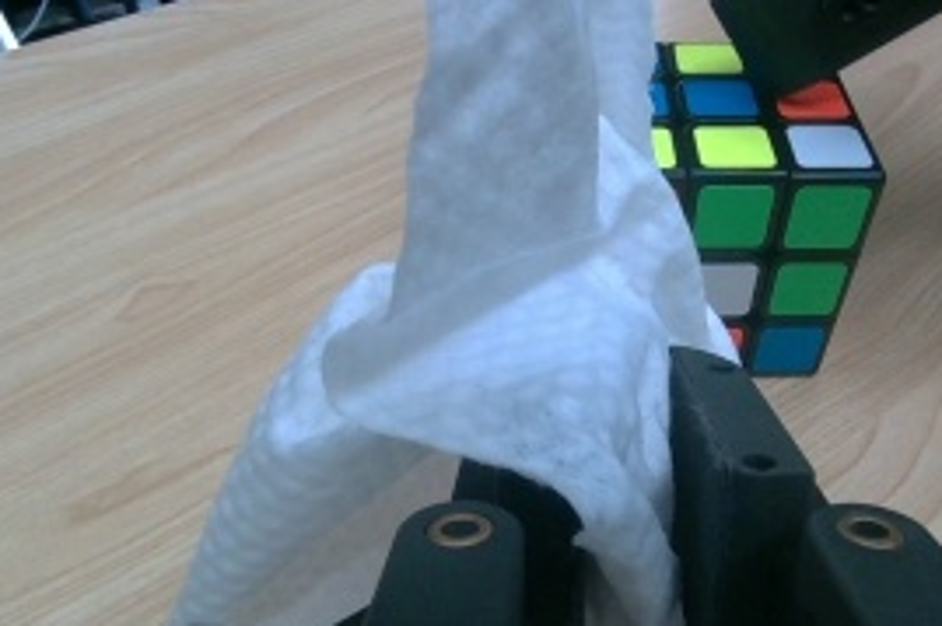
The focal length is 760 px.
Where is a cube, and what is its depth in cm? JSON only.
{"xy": [768, 166], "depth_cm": 14.1}
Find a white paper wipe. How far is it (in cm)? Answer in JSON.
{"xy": [485, 354], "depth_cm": 8.8}
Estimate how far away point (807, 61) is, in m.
0.15
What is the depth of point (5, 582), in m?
0.15
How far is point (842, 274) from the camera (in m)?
0.16
